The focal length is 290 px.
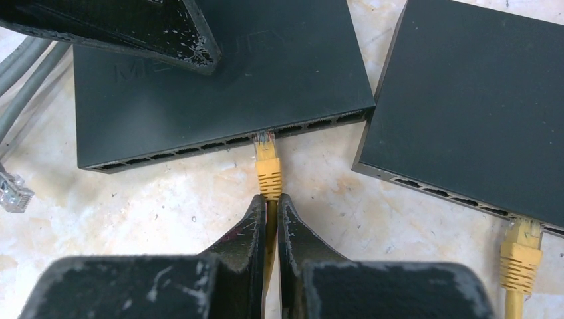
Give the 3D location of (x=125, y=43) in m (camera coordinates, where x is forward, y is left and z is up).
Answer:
(0.114, 0.063, 0.047)

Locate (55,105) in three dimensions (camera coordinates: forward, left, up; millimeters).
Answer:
(187, 150, 37)

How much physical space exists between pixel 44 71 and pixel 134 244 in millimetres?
124

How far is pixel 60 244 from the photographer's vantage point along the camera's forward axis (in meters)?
0.169

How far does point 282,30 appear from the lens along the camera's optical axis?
6.20 inches

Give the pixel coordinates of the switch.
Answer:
[219,73]

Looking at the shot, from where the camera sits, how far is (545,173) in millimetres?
131

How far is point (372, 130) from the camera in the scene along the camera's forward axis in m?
0.142

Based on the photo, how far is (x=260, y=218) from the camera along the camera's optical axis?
0.107 meters

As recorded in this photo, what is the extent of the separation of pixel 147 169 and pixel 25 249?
8.7 centimetres

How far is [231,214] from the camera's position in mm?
164

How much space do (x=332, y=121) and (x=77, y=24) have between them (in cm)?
12.1

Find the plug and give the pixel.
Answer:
(267, 159)

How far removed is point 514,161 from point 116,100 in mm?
205

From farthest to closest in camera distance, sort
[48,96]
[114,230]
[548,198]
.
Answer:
[48,96] > [114,230] > [548,198]

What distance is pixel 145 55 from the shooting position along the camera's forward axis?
122 millimetres

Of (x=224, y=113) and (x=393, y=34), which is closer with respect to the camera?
(x=224, y=113)

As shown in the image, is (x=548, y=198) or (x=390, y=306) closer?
(x=390, y=306)

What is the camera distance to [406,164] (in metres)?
0.137
